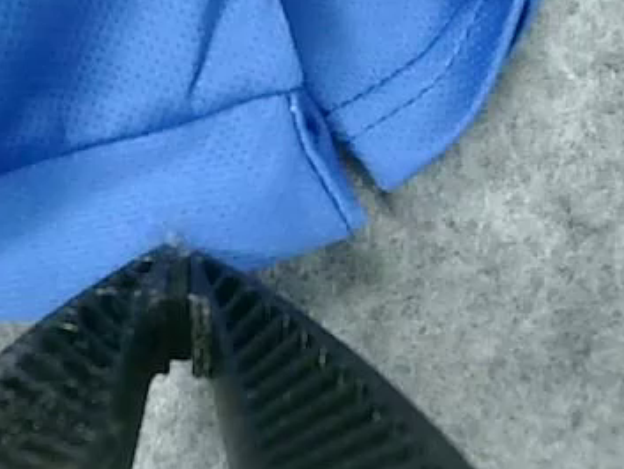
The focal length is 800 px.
### Does the gap between the lens and pixel [577, 365] exceed 30 centimetres?
no

### Does the gap between the lens and pixel [488, 291] exceed 6 centimetres?
yes

### Does the gap between the lens and pixel [174, 147] exceed 9 centimetres?
yes

### Does the gap between the lens and pixel [538, 271] exceed 7 centimetres?
yes

### Does the gap between the lens and pixel [248, 236] exceed 6 centimetres?
yes

### Does the gap between the lens and pixel [559, 16] exceed 20 centimetres?
no

### Report the depth value at pixel [287, 374]. Reply in plain English.
It's roughly 10.6 centimetres from the lens.

### what's the real distance pixel [559, 16] to pixel [248, 236]
Reply in plain English.
Somewhere around 7.0 centimetres.

